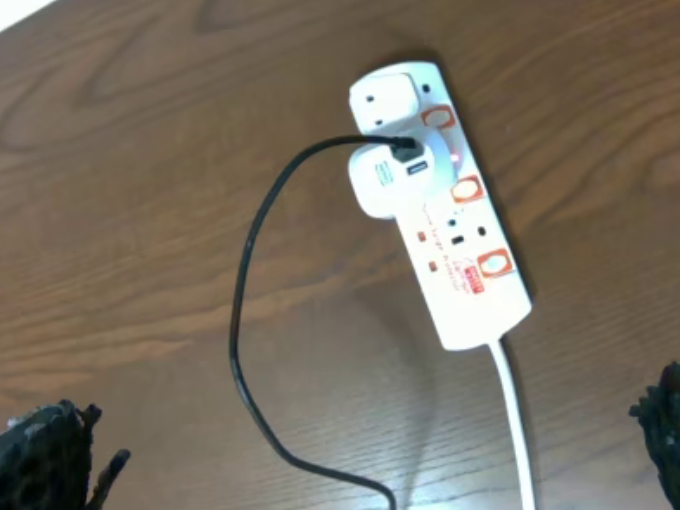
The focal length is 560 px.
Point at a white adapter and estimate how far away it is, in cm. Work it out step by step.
Position in the image: (419, 187)
Edge pixels: (430, 316), (522, 279)
Size in the image = √((522 - 430)² + (316 - 279)²) = 99 px
Actual size ≈ 6.7 cm
Depth = focal length × actual size / size in the image = 560 × 6.7 / 99 = 37.9 cm
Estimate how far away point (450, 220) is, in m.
0.385
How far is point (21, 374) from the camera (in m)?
0.517
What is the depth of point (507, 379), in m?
0.383
